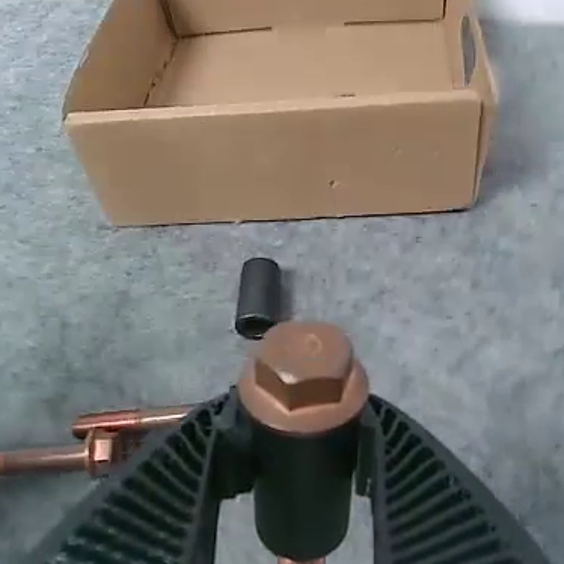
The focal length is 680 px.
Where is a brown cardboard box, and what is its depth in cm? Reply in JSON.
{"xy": [293, 73], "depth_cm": 42.6}
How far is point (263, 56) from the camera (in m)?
0.44
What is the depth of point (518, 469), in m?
0.25
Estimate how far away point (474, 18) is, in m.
0.34
